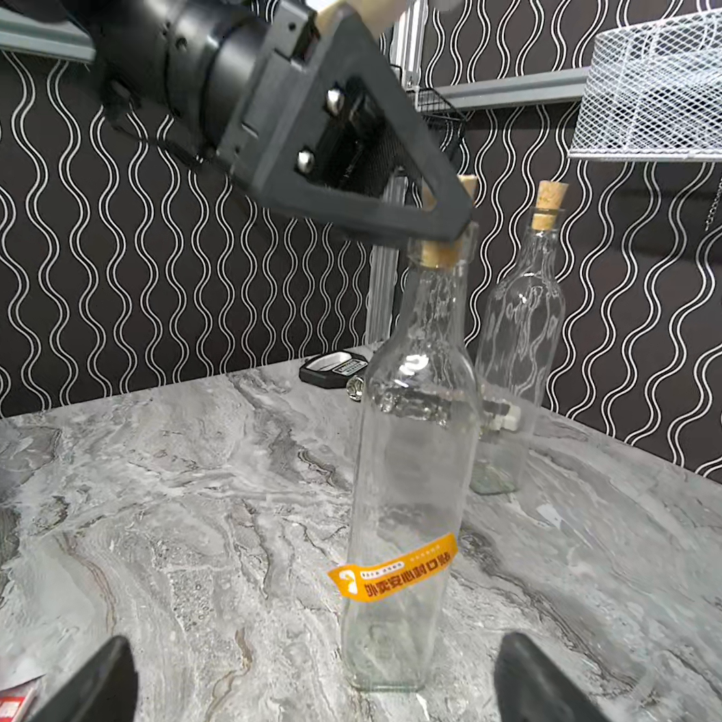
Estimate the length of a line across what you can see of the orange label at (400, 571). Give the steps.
True size ~ 6.4 cm
Edge pixels: (338, 590), (456, 555)
Apparent size = sqrt((456 - 338)**2 + (590 - 555)**2) = 123 px
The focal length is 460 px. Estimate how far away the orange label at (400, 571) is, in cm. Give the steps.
Distance = focal length * true size / apparent size = 460 * 6.4 / 123 = 23.9 cm
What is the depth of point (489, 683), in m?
0.296
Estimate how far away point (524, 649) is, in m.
0.086
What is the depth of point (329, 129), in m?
0.170
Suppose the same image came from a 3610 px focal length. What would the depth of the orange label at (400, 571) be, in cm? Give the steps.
Distance = focal length * true size / apparent size = 3610 * 6.4 / 123 = 187.8 cm
